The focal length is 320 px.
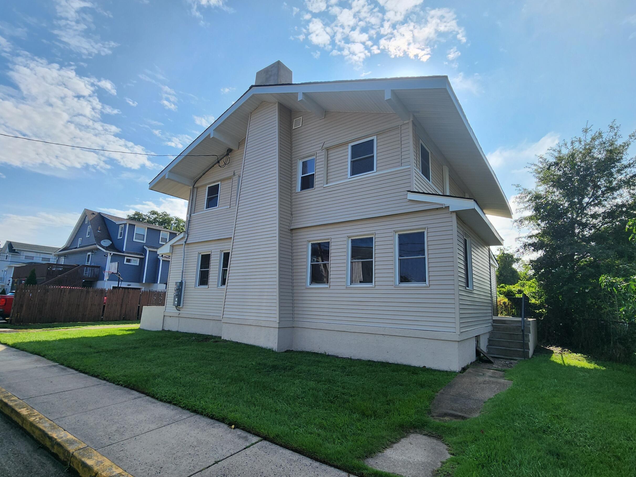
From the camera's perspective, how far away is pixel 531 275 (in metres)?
15.6

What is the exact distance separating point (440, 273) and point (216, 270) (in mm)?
8305

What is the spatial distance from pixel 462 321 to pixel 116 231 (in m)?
30.0

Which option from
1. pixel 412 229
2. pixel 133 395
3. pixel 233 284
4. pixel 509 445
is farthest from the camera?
pixel 233 284

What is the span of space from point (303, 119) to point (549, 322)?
40.7ft

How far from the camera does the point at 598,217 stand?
1531 centimetres

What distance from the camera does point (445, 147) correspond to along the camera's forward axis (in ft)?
35.1

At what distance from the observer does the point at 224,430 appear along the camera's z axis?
4.01 meters

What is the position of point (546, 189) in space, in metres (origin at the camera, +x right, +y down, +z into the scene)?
(11.61, -2.46, 16.55)

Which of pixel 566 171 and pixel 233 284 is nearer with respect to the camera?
pixel 233 284

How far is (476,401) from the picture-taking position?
547 centimetres

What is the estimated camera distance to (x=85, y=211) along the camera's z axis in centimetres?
3119

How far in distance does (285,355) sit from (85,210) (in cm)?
3165

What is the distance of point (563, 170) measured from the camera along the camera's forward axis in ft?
53.3

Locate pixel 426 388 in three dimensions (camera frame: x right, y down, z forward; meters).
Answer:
(2.05, 2.83, 6.02)

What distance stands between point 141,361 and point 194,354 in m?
1.26

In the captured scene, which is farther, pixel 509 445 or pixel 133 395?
pixel 133 395

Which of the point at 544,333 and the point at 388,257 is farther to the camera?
the point at 544,333

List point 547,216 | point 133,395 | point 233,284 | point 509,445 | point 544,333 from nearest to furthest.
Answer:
point 509,445
point 133,395
point 233,284
point 544,333
point 547,216

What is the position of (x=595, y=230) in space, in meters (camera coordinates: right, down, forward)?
(12.87, -0.34, 15.02)

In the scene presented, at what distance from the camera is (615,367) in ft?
27.9

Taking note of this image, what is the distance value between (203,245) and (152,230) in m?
20.4

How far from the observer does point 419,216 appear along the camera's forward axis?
8394 mm
